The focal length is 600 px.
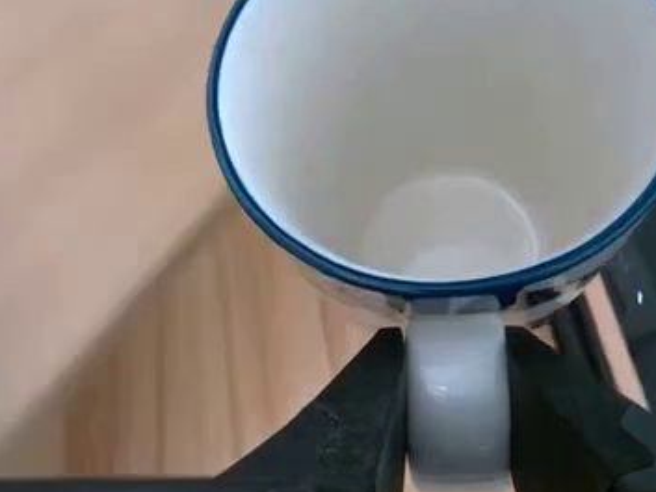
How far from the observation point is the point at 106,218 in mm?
225

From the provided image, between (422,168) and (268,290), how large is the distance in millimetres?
220

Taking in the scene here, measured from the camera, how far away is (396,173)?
0.17 metres

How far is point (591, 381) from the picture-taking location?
7.8 centimetres

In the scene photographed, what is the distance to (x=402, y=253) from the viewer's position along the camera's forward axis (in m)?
0.16

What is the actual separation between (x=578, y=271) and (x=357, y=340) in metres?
0.26

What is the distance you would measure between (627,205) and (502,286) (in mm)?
27

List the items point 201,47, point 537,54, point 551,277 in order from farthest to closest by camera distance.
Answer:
point 201,47 > point 537,54 > point 551,277

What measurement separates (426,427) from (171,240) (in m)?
0.15

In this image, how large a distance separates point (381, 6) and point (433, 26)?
0.043 feet

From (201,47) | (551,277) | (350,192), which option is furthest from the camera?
(201,47)

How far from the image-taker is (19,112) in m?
0.25

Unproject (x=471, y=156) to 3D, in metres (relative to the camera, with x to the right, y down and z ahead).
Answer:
(0.039, -0.024, 0.160)

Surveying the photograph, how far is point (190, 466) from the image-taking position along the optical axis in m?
0.33

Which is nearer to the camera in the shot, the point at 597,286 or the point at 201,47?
the point at 201,47

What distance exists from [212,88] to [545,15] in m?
0.07

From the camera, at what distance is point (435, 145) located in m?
0.16

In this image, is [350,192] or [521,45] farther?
[350,192]

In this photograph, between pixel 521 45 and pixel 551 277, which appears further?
pixel 521 45

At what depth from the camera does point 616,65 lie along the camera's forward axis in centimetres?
11.5

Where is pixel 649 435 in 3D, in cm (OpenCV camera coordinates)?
(3.5, 2.1, 6.3)

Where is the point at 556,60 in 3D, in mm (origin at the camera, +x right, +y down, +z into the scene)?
(50, -41, 128)

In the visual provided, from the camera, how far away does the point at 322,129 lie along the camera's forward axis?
0.14 metres
